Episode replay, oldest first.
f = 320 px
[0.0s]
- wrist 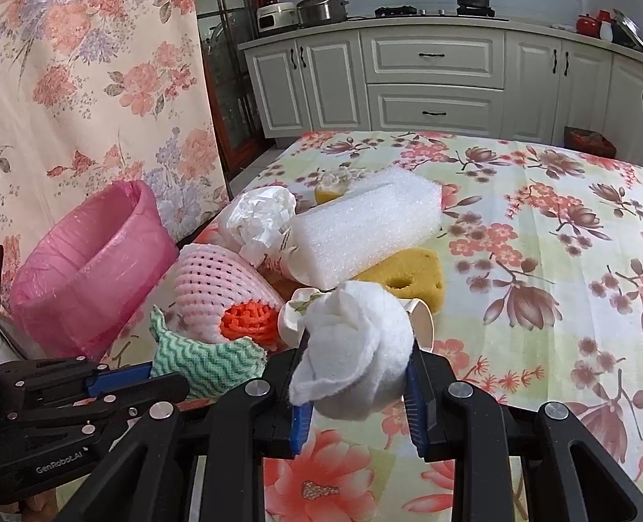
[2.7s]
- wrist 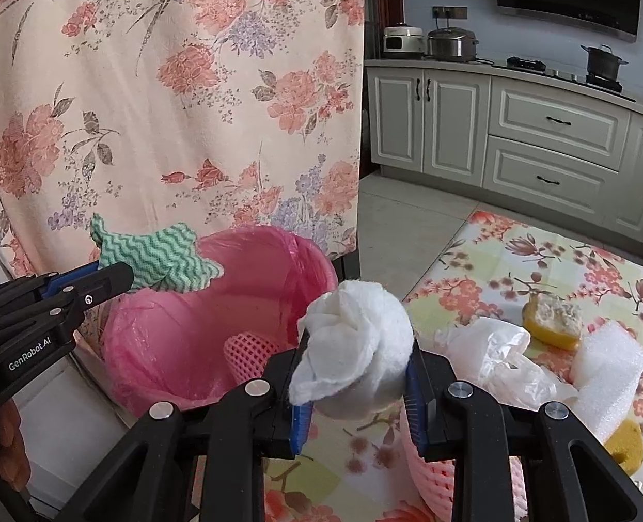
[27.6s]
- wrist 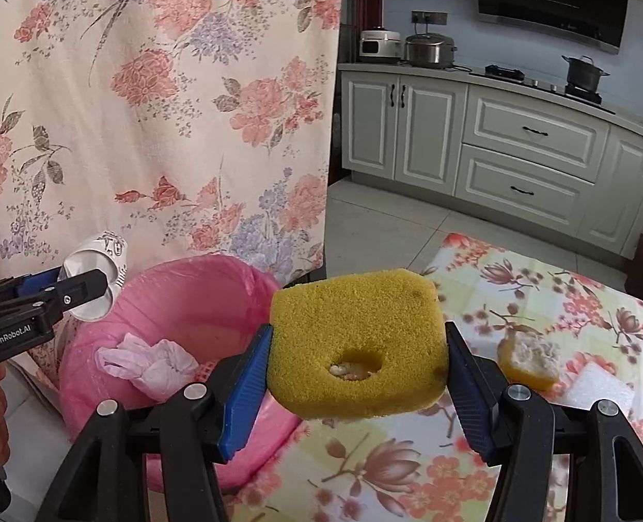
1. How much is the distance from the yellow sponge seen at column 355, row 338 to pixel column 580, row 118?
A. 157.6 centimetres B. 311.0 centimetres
A
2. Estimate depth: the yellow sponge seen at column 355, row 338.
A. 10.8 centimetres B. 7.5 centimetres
A
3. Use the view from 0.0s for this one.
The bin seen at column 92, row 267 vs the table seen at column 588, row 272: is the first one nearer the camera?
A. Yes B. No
B
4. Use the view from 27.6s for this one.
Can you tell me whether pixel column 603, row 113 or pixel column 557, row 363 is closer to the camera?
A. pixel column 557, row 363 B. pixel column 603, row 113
A
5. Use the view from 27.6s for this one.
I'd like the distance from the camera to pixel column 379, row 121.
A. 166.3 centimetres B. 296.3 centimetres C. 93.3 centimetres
A
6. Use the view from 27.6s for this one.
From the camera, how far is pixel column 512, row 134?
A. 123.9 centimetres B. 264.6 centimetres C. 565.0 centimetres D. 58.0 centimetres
A
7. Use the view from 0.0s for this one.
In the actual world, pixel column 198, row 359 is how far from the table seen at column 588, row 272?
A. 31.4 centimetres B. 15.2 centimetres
A
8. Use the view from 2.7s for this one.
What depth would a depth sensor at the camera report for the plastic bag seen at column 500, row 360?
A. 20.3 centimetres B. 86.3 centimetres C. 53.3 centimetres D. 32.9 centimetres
A
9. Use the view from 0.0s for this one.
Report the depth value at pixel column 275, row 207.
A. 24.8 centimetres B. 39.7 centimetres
A
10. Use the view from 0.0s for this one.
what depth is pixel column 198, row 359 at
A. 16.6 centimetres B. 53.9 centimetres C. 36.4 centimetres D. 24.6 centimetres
A
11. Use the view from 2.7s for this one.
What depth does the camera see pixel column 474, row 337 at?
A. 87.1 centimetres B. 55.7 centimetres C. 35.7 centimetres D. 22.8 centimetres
D
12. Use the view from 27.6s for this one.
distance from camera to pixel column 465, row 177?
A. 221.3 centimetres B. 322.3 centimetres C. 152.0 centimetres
C
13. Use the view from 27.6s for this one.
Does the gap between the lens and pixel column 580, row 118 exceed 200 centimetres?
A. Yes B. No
B
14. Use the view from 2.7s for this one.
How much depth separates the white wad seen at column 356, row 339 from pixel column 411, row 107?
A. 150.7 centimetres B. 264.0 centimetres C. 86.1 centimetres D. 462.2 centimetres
A
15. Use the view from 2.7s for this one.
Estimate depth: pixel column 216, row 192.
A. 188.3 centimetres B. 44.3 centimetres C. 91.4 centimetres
B
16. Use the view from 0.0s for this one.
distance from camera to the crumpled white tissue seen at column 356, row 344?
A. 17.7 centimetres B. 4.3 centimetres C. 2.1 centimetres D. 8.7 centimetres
D
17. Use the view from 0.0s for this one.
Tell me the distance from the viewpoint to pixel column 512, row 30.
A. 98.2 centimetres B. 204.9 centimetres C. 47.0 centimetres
A
